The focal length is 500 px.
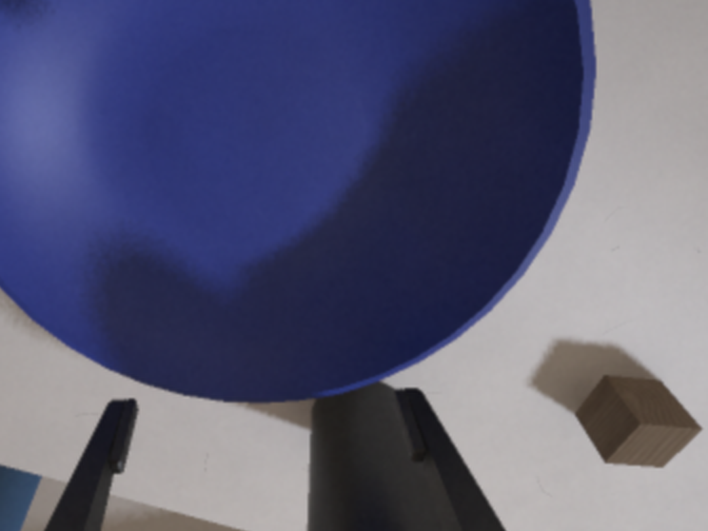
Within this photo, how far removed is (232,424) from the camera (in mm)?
258

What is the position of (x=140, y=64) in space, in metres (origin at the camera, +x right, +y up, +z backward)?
(-0.069, 0.063, -0.151)

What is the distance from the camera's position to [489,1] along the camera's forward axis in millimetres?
145

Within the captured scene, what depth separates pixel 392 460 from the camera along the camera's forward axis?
209mm

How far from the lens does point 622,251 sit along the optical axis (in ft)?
0.754

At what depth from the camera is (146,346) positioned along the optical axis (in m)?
0.182

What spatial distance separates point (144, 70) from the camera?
15.2cm

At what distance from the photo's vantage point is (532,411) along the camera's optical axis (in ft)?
0.929

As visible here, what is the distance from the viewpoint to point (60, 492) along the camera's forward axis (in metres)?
1.556

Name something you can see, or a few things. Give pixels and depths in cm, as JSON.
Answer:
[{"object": "cube", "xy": [635, 422], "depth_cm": 25.1}, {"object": "bowl", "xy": [253, 79], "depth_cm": 16.1}]
